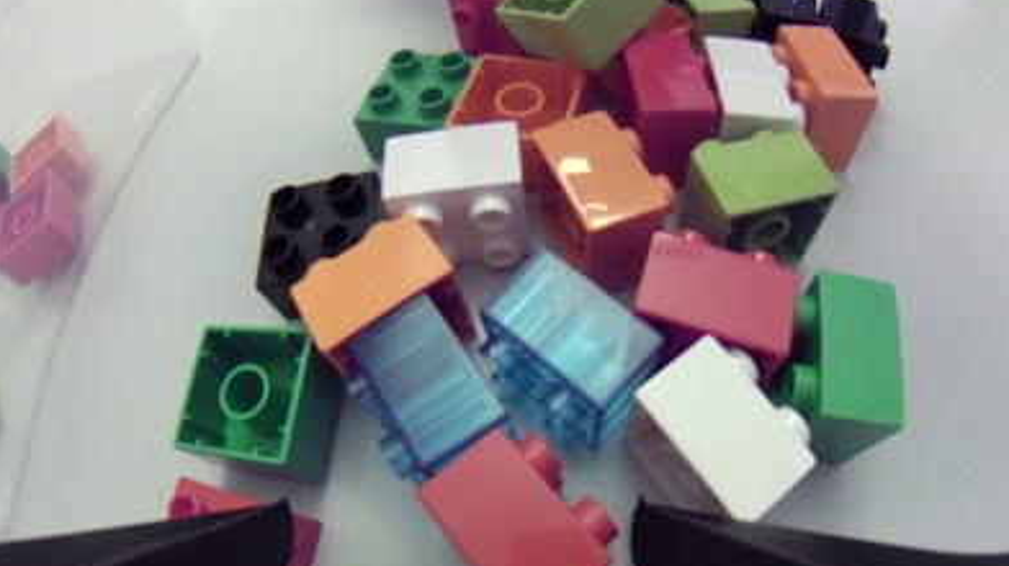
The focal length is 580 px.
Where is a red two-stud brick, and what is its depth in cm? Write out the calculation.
Position in the image: (516, 531)
Endpoints: (469, 564), (555, 494)
Size in the image = sqrt((555 - 469)**2 + (564 - 494)**2) = 111 px
True size ~ 1.9 cm
Depth = focal length * true size / size in the image = 580 * 1.9 / 111 = 9.9 cm
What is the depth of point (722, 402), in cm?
9.6
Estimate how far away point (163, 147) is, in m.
0.202
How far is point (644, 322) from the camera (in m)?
0.106
